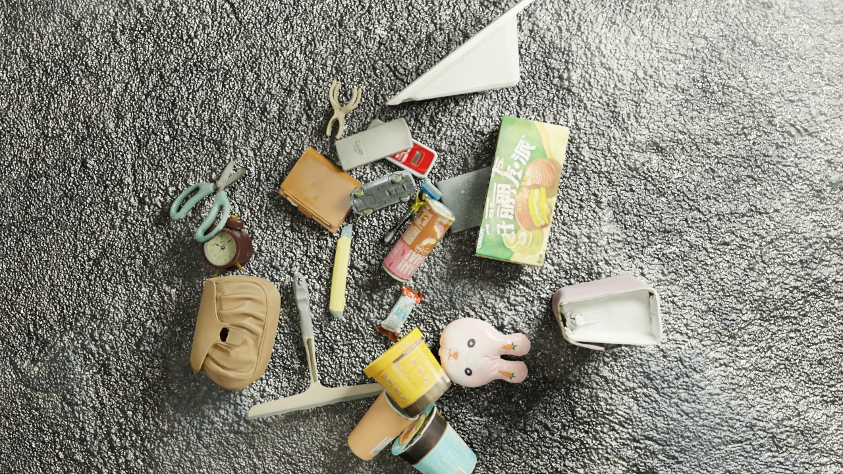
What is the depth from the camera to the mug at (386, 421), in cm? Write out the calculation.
Edges: (397, 404), (357, 456)
Real size parallel to the image plane ≈ 11.8 cm
Size in the image = √((397 − 357)² + (456 − 404)²) = 66 px
Focal length ≈ 600 px
Depth = focal length × real size ÷ size in the image = 600 × 11.8 ÷ 66 = 107.3 cm
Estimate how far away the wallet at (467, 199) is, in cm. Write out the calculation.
Edges: (436, 185), (491, 168)
Real size parallel to the image plane ≈ 10.2 cm
Size in the image = √((491 − 436)² + (185 − 168)²) = 58 px
Depth = focal length × real size ÷ size in the image = 600 × 10.2 ÷ 58 = 105.5 cm
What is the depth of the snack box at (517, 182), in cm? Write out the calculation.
Edges: (536, 121), (508, 261)
Real size parallel to the image plane ≈ 24.0 cm
Size in the image = √((536 − 508)² + (261 − 121)²) = 143 px
Depth = focal length × real size ÷ size in the image = 600 × 24.0 ÷ 143 = 100.7 cm
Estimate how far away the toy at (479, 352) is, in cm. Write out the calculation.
Edges: (438, 351), (529, 351)
Real size parallel to the image plane ≈ 15.9 cm
Size in the image = 529 − 438 = 91 px
Depth = focal length × real size ÷ size in the image = 600 × 15.9 ÷ 91 = 104.8 cm
